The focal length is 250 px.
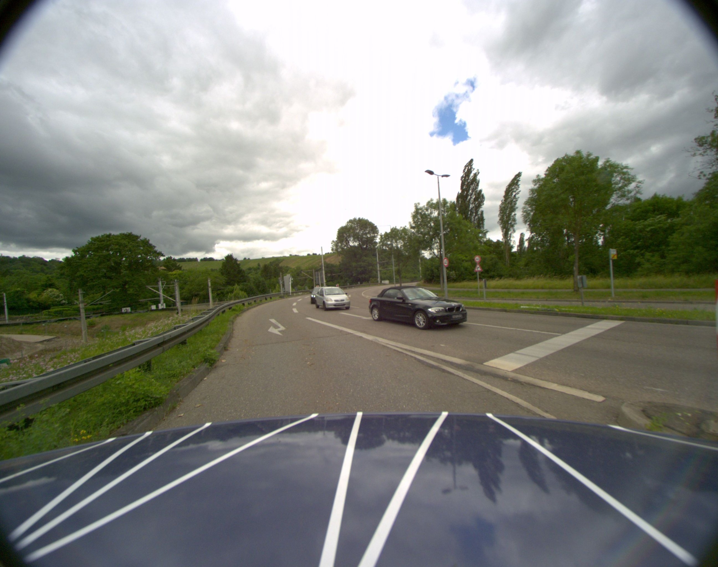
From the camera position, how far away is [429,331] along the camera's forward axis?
8.31 m

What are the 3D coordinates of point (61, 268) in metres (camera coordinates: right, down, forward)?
(-67.39, -4.02, 56.92)

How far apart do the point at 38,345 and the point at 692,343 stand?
65.9 metres

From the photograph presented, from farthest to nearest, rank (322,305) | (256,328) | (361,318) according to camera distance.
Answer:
(322,305)
(361,318)
(256,328)

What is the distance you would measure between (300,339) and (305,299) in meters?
21.9

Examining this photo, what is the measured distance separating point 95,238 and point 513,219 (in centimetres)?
8995

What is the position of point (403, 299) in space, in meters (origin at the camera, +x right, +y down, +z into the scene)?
(1.75, 0.53, 10.27)

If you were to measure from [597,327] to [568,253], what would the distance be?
42.5 m

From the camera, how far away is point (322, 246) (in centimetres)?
6479

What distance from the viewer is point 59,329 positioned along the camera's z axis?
44.7 metres

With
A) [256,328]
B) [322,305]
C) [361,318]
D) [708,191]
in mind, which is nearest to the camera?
[256,328]

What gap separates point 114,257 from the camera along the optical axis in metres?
56.9

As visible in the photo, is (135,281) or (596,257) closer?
(596,257)

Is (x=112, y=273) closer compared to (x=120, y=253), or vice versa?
(x=112, y=273)

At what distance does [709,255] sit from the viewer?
19.0m

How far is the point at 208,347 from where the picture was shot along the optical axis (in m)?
6.35

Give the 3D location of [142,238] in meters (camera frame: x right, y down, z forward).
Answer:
(-56.15, -12.39, 65.05)

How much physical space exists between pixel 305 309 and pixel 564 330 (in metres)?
14.5

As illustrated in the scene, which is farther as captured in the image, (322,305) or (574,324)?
(322,305)

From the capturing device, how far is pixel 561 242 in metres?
37.5

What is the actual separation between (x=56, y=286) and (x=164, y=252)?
136 feet

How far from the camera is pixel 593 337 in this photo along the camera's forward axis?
22.2ft

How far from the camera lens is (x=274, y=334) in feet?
30.2
